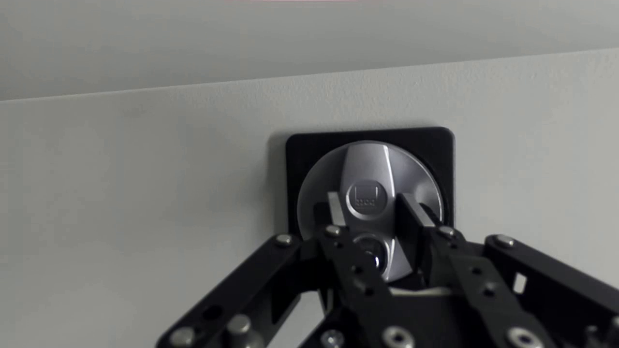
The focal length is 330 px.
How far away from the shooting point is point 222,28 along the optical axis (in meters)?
0.332

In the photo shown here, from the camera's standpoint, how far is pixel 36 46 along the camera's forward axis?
36.3 centimetres

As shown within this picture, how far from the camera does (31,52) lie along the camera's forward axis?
36.5 centimetres

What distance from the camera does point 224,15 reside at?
1.079ft

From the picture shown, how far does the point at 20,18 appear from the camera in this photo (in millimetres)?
363

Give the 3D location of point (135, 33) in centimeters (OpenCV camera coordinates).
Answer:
(-17.6, -14.6, 34.4)

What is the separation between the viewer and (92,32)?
350 mm

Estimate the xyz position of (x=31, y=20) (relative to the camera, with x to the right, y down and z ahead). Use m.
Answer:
(-0.297, -0.167, 0.361)

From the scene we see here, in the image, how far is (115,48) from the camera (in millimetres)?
351

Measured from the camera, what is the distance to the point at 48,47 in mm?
361
